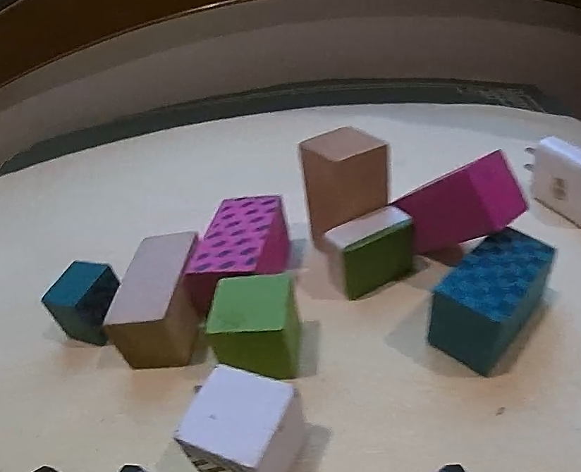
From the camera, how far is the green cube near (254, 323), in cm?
15.0
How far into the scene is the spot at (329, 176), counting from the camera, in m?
0.185
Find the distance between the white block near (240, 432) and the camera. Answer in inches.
4.4
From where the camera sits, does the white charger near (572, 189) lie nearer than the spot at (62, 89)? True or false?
True.
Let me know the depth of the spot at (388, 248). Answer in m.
0.189
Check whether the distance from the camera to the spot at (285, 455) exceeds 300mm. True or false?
False.
